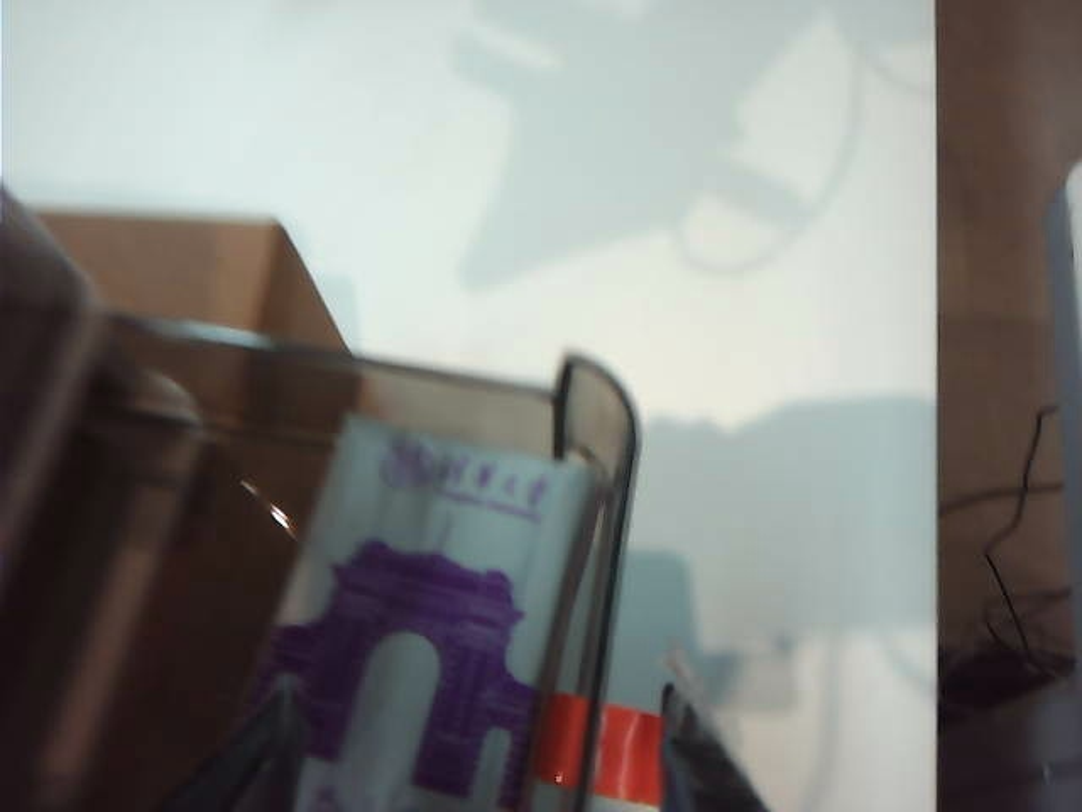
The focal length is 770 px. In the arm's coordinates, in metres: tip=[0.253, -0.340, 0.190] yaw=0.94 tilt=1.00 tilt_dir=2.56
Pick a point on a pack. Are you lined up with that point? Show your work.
Pack: at (425, 643)
Going straight down, the gripper lands at: (513, 743)
Error right in the image ≈ -0.016 m
Error up in the image ≈ 0.015 m
Image right, in the arm's axes = (cos(yaw), sin(yaw)) = (cos(0.94), sin(0.94)) = (0.590, 0.808)
Image up, in the arm's axes = (-sin(yaw), cos(yaw)) = (-0.808, 0.590)
Move = error right × image right + error up × image up = -0.016 × (0.590, 0.808) + 0.015 × (-0.808, 0.590) = (-0.022, -0.004) m
Target = tip + move = (0.253, -0.340) + (-0.022, -0.004) = (0.231, -0.344) m
Length of the move = √((-0.022)² + (-0.004)²) = 0.022 m
Lined up (within 0.02 m)? 0.022 ≥ 0.02, so no
